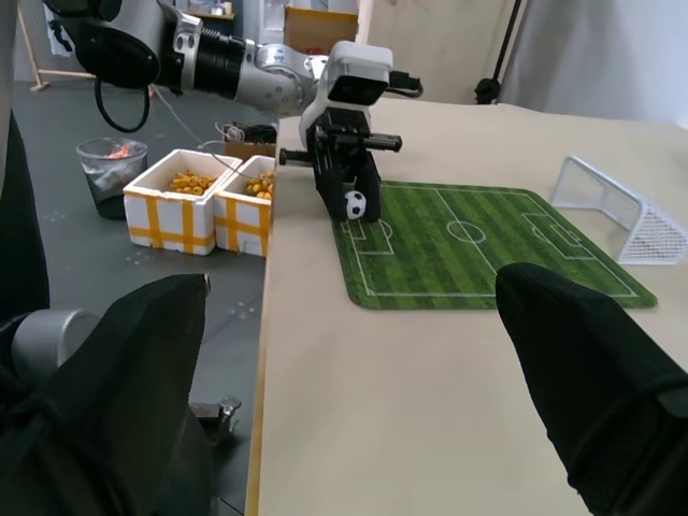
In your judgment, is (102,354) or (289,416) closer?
(102,354)

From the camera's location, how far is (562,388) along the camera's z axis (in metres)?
0.076

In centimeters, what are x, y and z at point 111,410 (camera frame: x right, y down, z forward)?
(-3.2, 2.1, 5.9)

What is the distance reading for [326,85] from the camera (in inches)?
13.75

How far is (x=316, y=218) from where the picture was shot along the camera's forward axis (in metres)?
0.360

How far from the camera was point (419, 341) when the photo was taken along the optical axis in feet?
0.826

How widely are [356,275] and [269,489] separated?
0.156 m

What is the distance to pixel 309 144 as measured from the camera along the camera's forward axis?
1.247 ft

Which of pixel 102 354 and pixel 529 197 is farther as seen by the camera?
pixel 529 197

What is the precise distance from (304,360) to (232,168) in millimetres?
1481

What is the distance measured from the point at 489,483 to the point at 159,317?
0.167 metres

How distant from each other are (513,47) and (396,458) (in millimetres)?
1264

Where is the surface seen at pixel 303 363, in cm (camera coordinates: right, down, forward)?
(-1.8, 5.7, 22.8)

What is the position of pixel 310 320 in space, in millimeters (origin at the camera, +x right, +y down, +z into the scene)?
(-17, 38, 257)

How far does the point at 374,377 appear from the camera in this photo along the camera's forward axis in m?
0.224

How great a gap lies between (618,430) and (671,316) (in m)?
0.306

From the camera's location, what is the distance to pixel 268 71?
0.391 metres

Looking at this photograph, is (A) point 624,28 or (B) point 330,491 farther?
(A) point 624,28

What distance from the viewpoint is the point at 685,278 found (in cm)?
34.5

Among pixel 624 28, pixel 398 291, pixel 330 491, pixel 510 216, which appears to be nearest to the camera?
pixel 330 491

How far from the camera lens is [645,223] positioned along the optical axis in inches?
13.10

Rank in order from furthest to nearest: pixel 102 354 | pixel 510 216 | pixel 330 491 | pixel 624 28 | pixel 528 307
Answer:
pixel 624 28
pixel 510 216
pixel 330 491
pixel 528 307
pixel 102 354

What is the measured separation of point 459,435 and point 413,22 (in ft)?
3.726
